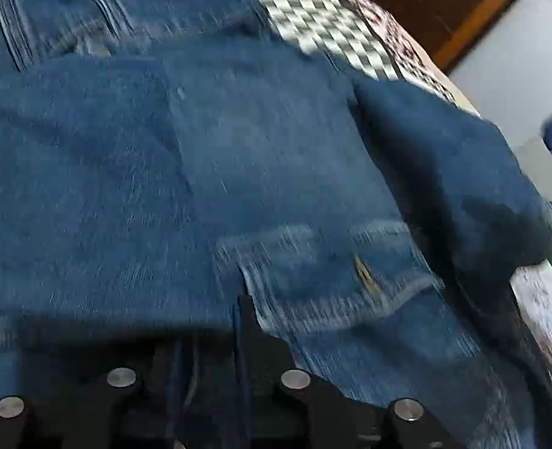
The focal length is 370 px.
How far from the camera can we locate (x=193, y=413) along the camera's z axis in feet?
0.426

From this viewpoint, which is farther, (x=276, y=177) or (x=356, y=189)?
(x=356, y=189)

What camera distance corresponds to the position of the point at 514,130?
3.318 feet

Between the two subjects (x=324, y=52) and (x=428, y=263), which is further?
(x=324, y=52)

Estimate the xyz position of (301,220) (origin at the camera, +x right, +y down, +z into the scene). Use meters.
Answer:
(0.014, -0.002, 0.204)

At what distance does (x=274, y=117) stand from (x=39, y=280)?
17.7 centimetres

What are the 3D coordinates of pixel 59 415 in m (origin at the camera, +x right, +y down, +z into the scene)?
(-0.045, 0.043, 0.062)

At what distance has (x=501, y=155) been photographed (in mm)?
310

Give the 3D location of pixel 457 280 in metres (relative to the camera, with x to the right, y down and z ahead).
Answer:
(0.121, 0.037, 0.220)

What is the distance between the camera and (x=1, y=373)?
10.7 centimetres

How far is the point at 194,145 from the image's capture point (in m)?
0.193

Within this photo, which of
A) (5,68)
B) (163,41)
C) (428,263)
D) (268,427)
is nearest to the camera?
(268,427)

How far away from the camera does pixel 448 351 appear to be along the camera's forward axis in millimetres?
181

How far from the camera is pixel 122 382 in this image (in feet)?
0.235

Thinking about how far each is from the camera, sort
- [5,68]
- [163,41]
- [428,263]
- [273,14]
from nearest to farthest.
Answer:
[5,68] → [163,41] → [428,263] → [273,14]

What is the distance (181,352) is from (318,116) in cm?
20.1

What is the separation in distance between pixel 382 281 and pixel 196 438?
0.123m

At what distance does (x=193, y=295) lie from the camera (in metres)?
0.102

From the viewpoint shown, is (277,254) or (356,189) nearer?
(277,254)

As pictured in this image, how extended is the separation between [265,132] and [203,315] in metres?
0.148

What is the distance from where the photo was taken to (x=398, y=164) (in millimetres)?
253

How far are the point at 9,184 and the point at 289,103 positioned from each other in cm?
18.8

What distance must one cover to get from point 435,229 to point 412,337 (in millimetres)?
85
